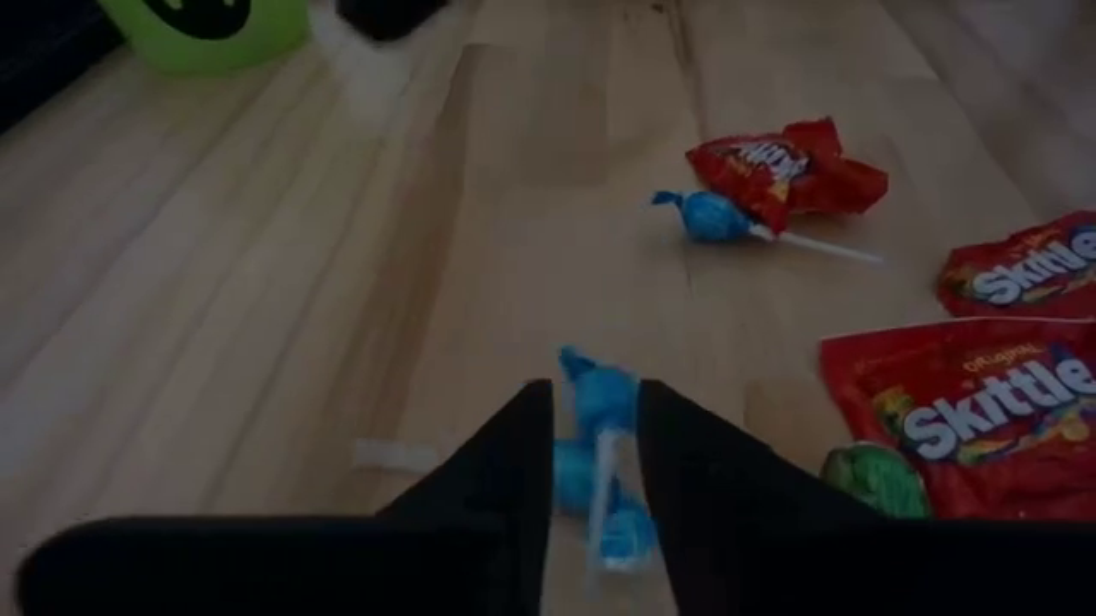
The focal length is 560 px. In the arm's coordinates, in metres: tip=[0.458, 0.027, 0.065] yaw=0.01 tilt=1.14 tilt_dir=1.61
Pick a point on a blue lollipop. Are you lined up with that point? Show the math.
Blue lollipop: pixel (603, 385)
Spot straight below the gripper: (600, 506)
Offset right in the picture ≈ 0.002 m
Offset up in the picture ≈ 0.029 m
Picture right, in the arm's axes = (cos(yaw), sin(yaw)) = (cos(0.01), sin(0.01)) = (1.000, 0.010)
Picture up, in the arm's axes = (-sin(yaw), cos(yaw)) = (-0.010, 1.000)
Move = offset right × picture right + offset up × picture up = 0.002 × (1.000, 0.010) + 0.029 × (-0.010, 1.000) = (0.002, 0.029) m
New position = tip + move = (0.458, 0.027) + (0.002, 0.029) = (0.460, 0.056) m
Distance to move = √(0.002² + 0.029²) = 0.029 m
Lined up (within 0.02 m)? 0.029 ≥ 0.02, so no
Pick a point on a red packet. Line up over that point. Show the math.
Red packet: pixel (788, 168)
Spot straight below the gripper: (600, 506)
Offset right in the picture ≈ 0.085 m
Offset up in the picture ≈ 0.139 m
Picture right, in the arm's axes = (cos(yaw), sin(yaw)) = (cos(0.01), sin(0.01)) = (1.000, 0.010)
Picture up, in the arm's axes = (-sin(yaw), cos(yaw)) = (-0.010, 1.000)
Move = offset right × picture right + offset up × picture up = 0.085 × (1.000, 0.010) + 0.139 × (-0.010, 1.000) = (0.084, 0.140) m
New position = tip + move = (0.458, 0.027) + (0.084, 0.140) = (0.542, 0.167) m
Distance to move = √(0.084² + 0.140²) = 0.163 m
Lined up to begin with (within 0.02 m)? 0.163 ≥ 0.02, so no
